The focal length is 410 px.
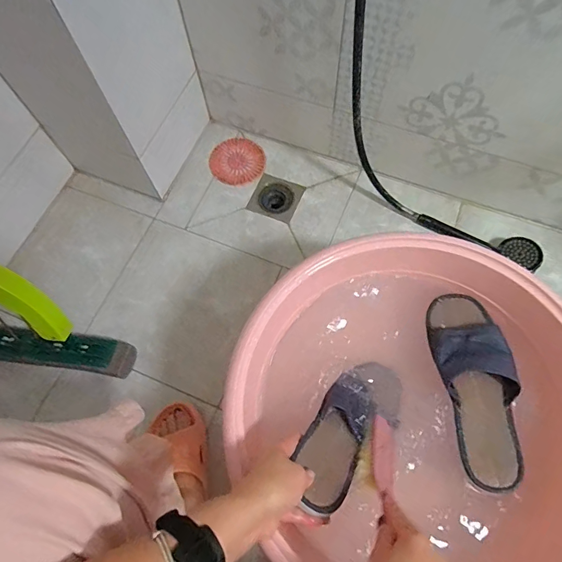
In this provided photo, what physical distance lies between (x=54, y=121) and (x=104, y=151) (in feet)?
0.484

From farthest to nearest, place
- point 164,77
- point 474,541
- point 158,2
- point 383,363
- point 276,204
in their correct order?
point 276,204 > point 164,77 > point 158,2 > point 383,363 > point 474,541

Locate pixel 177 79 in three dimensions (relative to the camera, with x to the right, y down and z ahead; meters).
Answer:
(-0.201, -0.391, 0.793)

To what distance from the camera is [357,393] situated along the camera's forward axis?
0.568 m

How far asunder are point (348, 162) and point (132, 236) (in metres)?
0.507

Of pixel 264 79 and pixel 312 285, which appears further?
pixel 264 79

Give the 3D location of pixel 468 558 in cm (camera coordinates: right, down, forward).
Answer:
(22.6, 33.4, 49.2)

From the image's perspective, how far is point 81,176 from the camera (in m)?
0.934

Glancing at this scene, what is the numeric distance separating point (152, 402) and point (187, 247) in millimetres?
314

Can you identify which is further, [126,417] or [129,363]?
[129,363]

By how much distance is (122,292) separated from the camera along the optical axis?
83.1 cm

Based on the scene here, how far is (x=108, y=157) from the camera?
983 mm

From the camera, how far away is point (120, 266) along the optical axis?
85.2 cm

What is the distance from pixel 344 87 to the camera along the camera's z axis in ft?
2.491

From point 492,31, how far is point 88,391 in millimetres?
872

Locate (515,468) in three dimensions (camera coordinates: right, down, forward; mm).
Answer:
(300, 241, 523)

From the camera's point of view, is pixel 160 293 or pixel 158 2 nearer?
pixel 158 2

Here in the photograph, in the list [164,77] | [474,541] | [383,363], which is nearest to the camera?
[474,541]

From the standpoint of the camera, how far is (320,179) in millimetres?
926

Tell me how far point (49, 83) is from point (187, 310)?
0.506m

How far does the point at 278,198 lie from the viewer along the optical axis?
91.6 cm

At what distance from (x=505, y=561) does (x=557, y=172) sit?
2.051 ft

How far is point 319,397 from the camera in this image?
1.852ft
